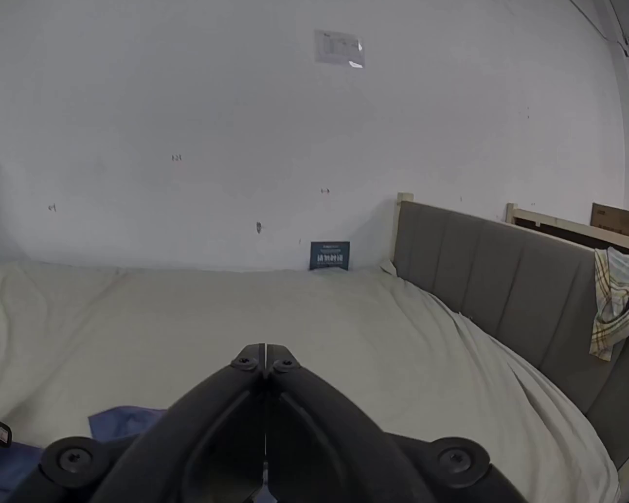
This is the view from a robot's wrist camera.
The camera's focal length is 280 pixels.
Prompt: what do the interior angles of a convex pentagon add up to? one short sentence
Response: They add up to 540 degrees.

Prompt: Please determine how far apart the spot at (x=119, y=418) and point (x=204, y=238) are. (Unit: mm) A rough figure will do. Spell it out.
Response: Eight hundred twenty-six millimetres

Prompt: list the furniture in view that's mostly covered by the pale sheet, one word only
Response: Bed

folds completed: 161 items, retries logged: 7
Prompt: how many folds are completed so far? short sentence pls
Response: 161 items have been folded so far.

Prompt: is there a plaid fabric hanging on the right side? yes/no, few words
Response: Yes, at the right edge.

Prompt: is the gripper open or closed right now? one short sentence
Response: The gripper is closed, with its fingertips together.

